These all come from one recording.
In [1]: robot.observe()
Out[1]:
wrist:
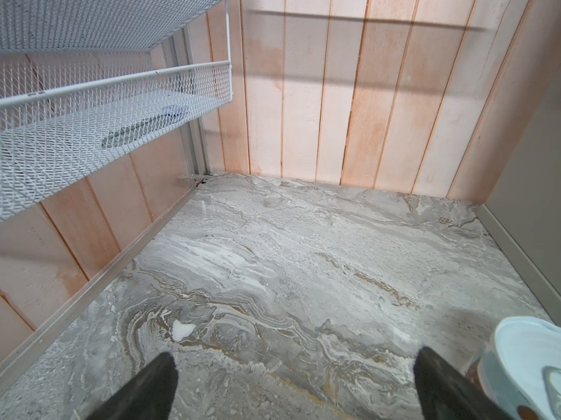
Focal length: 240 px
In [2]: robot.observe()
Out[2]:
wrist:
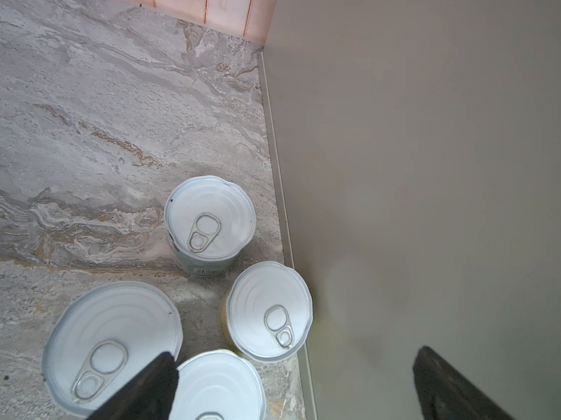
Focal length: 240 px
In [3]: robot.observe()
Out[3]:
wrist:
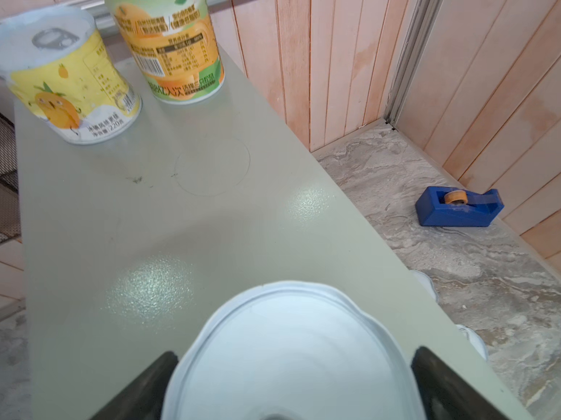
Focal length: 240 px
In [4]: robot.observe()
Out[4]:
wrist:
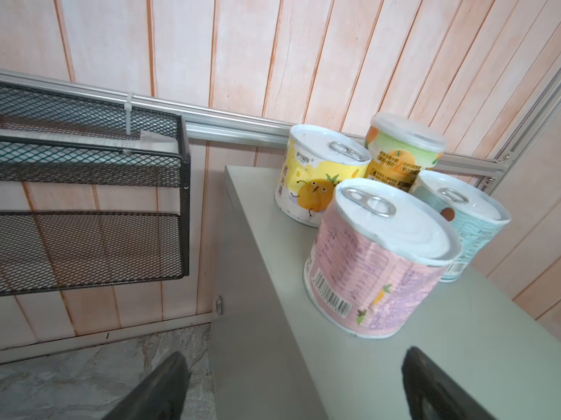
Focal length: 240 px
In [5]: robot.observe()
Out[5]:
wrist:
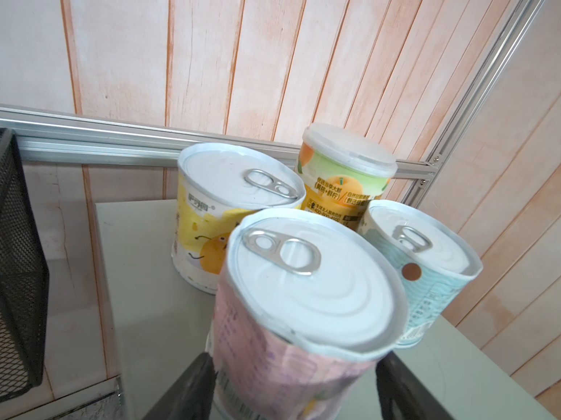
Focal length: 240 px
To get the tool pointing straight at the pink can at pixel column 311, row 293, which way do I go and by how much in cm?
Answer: right: 0.7 cm, then up: 2.9 cm
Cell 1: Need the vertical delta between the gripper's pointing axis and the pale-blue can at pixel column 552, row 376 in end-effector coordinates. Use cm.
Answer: down: 5.1 cm
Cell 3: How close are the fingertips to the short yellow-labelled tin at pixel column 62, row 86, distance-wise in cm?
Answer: ~22.8 cm
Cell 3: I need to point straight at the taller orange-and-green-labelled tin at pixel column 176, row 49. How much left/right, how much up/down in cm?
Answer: left: 9.1 cm, then up: 11.7 cm
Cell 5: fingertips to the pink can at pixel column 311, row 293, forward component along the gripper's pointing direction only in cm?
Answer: ~0.6 cm
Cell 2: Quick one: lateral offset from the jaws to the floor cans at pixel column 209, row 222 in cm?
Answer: left: 7.0 cm
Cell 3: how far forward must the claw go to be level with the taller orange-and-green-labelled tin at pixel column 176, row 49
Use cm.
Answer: ~17.1 cm
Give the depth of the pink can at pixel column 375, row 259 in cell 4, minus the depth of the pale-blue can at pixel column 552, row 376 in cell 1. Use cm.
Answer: -2.3 cm
